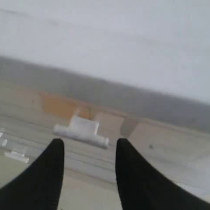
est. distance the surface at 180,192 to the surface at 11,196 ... 5 centimetres.
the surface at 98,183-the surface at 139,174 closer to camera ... The surface at 139,174.
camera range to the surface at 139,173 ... 8 centimetres.
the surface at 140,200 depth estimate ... 7 centimetres.
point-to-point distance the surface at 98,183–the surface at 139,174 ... 20 centimetres.
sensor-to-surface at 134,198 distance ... 8 centimetres.
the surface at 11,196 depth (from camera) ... 6 centimetres.
